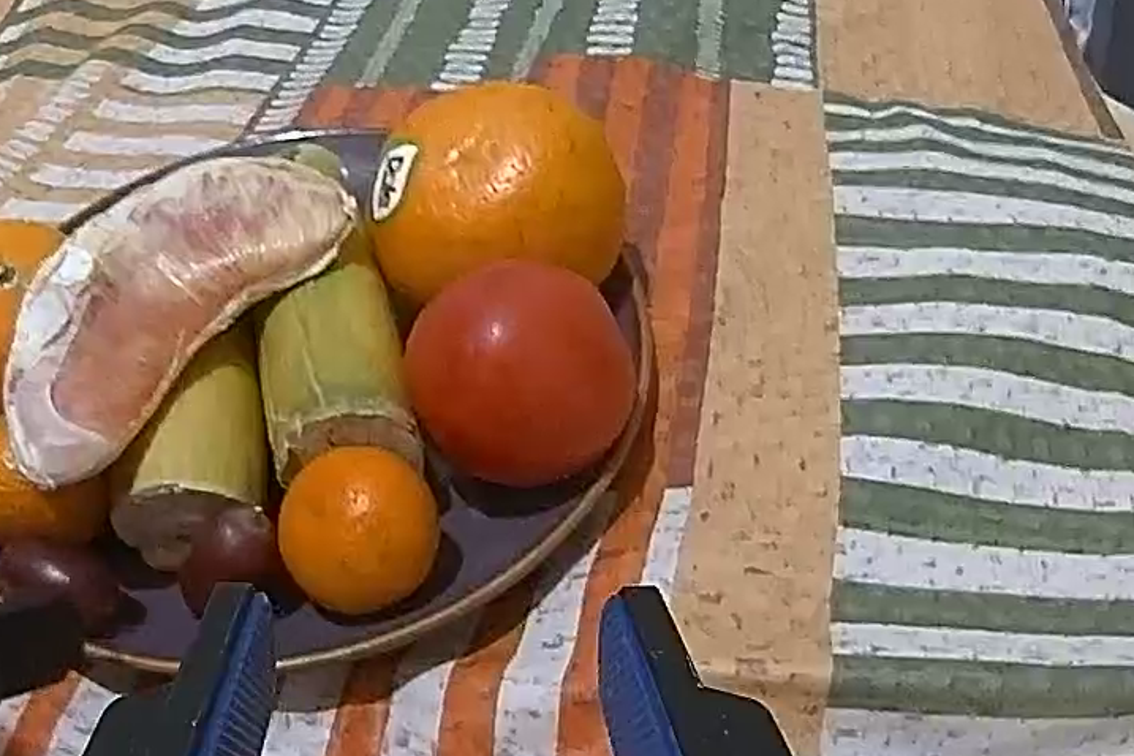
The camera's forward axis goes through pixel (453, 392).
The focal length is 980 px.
Tell me the x, y and z of the peeled pomelo wedge as seen from the camera, in millimetres, with x forward, y right, z up.
=> 218, -61, 25
Using the camera axes x forward, y right, z up, what are the x, y, z coordinates of the tangerine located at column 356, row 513 in millimetres?
=> 189, -14, -26
